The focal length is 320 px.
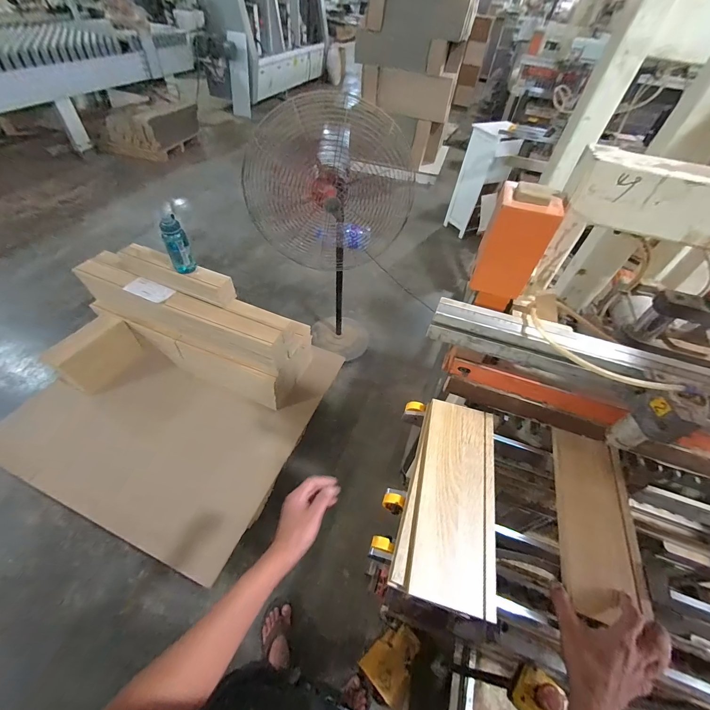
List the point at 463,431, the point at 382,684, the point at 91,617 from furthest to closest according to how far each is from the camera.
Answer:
1. the point at 91,617
2. the point at 382,684
3. the point at 463,431

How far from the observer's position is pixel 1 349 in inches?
72.21

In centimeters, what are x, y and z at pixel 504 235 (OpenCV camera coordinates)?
(21.7, -17.4, 46.4)

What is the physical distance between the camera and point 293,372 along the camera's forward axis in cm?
161.3

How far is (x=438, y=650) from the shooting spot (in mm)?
1049

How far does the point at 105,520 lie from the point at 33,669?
45.4 cm

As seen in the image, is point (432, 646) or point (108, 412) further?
point (108, 412)

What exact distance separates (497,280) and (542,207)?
11.2 centimetres

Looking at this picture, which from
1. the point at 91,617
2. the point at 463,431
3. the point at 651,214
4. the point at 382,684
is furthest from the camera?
the point at 91,617

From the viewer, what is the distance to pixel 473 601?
0.42 m

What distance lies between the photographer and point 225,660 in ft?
1.25

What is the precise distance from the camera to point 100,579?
118.5cm

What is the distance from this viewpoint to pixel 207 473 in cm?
134.3

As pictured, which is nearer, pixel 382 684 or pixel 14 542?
pixel 382 684

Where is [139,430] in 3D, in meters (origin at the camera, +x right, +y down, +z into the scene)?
(-0.924, 0.321, 1.364)

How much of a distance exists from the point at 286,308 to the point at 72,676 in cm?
194.6

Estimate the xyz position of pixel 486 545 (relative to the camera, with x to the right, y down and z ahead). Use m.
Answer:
(0.192, 0.278, 0.464)

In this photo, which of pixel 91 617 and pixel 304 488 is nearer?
pixel 304 488

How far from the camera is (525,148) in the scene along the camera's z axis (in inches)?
85.47

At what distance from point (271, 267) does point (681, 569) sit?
240.0 centimetres

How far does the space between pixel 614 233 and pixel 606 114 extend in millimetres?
654

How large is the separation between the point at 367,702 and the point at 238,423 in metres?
1.06

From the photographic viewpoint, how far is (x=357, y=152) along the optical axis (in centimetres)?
119.4
